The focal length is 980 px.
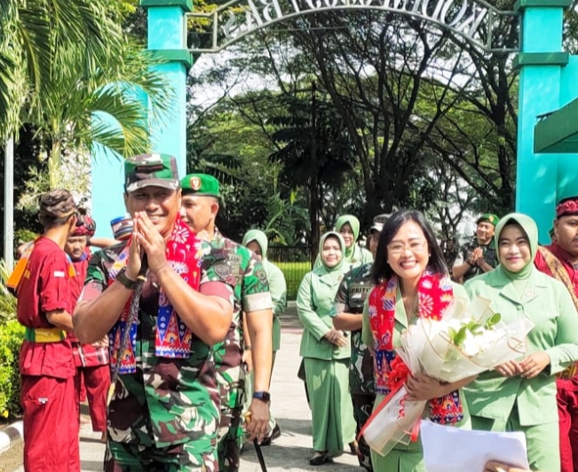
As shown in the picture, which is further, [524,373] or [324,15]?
[324,15]

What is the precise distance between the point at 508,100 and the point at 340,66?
16.0 ft

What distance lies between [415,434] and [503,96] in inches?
911

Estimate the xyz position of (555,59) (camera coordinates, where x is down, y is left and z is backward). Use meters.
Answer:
(-2.94, -4.43, -16.49)

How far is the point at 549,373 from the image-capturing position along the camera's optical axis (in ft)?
15.6

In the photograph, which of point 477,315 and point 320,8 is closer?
point 477,315

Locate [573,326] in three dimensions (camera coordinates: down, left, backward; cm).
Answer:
(45, -142, -488)

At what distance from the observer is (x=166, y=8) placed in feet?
52.1

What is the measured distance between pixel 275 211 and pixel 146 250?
36577mm

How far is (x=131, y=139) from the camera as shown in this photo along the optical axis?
14.3 metres

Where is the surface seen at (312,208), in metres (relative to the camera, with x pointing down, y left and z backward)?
(-0.92, -0.76, -32.44)

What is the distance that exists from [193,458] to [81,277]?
3.63 meters

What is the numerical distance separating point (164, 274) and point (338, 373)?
4.56 meters

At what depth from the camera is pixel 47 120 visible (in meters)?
12.0

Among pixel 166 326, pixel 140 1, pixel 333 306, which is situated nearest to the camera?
pixel 166 326

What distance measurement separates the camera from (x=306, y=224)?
4447 centimetres

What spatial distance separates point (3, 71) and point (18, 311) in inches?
177

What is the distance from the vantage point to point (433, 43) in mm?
26053

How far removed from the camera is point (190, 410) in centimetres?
356

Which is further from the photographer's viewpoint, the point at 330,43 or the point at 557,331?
the point at 330,43

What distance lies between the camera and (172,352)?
3574mm

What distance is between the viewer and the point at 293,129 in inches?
1285

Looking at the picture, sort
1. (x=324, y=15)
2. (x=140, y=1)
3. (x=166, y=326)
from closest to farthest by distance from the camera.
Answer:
(x=166, y=326)
(x=140, y=1)
(x=324, y=15)
